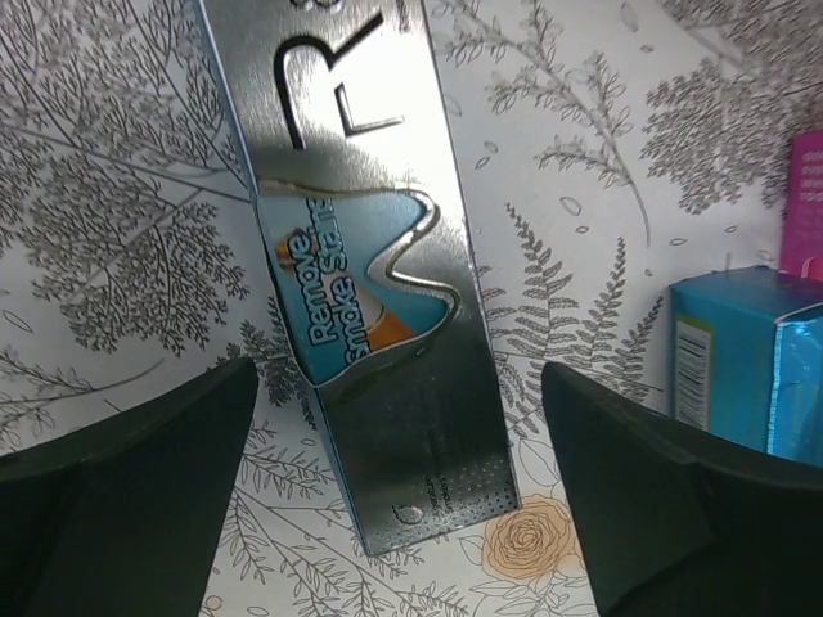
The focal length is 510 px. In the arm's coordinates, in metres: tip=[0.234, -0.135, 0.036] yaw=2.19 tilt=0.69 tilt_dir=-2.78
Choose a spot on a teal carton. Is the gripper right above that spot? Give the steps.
Teal carton: pixel (747, 327)
Going straight down, the gripper lands at: (396, 374)
Error right in the image: about 0.102 m
Error up in the image: about 0.014 m
Image right, in the arm's axes = (cos(yaw), sin(yaw)) = (cos(2.19), sin(2.19)) = (-0.580, 0.814)
Image up, in the arm's axes = (-sin(yaw), cos(yaw)) = (-0.814, -0.580)
Move = error right * image right + error up * image up = 0.102 * (-0.580, 0.814) + 0.014 * (-0.814, -0.580) = (-0.071, 0.075) m
Goal = tip + move = (0.234, -0.135) + (-0.071, 0.075) = (0.163, -0.060) m
Distance to move = sqrt((-0.071)^2 + 0.075^2) = 0.103 m
Lined up (within 0.02 m)? 0.103 >= 0.02, so no
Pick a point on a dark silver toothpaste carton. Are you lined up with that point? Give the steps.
Dark silver toothpaste carton: pixel (329, 84)
Going straight down, the gripper lands at: (396, 374)
Error right in the image: about -0.020 m
Error up in the image: about 0.074 m
Image right, in the arm's axes = (cos(yaw), sin(yaw)) = (cos(2.19), sin(2.19)) = (-0.580, 0.814)
Image up, in the arm's axes = (-sin(yaw), cos(yaw)) = (-0.814, -0.580)
Move = error right * image right + error up * image up = -0.020 * (-0.580, 0.814) + 0.074 * (-0.814, -0.580) = (-0.049, -0.059) m
Goal = tip + move = (0.234, -0.135) + (-0.049, -0.059) = (0.185, -0.194) m
Distance to move = sqrt((-0.049)^2 + (-0.059)^2) = 0.077 m
Lined up (within 0.02 m)? 0.077 >= 0.02, so no
